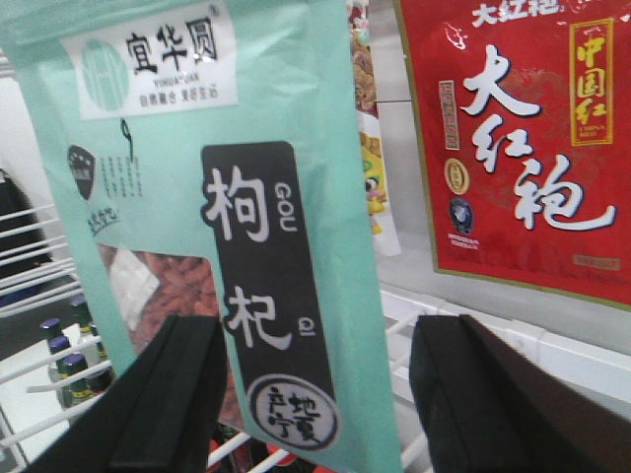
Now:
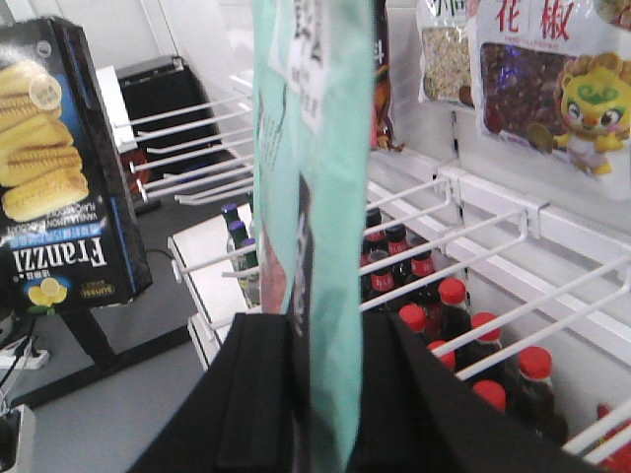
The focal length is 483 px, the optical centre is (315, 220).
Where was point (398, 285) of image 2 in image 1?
hidden
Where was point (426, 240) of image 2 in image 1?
hidden
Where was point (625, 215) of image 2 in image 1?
[412, 277]
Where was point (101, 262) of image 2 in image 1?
out of view
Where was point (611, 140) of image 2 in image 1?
[377, 205]
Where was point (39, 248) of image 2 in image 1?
out of view
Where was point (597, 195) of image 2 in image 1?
[389, 263]
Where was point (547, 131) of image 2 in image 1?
hidden
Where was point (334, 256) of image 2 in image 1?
moved
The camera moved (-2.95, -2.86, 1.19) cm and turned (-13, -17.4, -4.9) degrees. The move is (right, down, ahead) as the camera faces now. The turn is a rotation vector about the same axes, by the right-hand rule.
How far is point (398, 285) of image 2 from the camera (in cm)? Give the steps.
Same point in image 1: hidden, so can't triangulate
Estimated depth ≈ 70.0 cm
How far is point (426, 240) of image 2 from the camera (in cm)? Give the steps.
Same point in image 1: hidden, so can't triangulate
Estimated depth ≈ 68.7 cm
